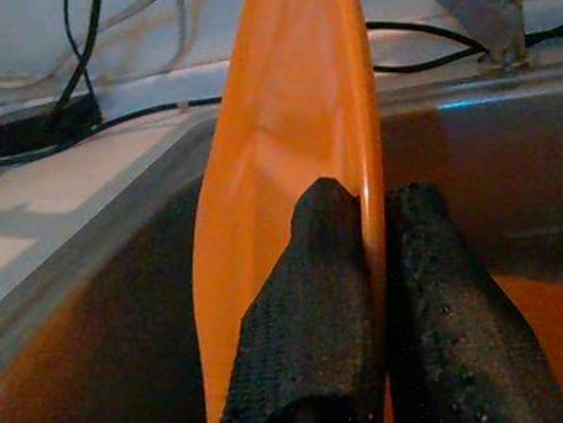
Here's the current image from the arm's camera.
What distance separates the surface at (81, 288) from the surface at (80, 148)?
26.0 cm
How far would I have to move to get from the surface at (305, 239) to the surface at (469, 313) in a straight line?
2.4 cm or so.
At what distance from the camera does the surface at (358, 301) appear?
That's 6.5 cm.
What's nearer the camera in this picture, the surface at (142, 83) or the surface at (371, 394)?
That would be the surface at (371, 394).
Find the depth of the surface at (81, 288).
Its depth is about 29.6 cm.
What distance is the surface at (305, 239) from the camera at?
About 7.3 cm from the camera.
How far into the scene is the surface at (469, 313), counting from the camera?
The surface at (469, 313) sits about 6.2 cm away.
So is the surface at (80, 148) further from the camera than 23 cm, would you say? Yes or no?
yes
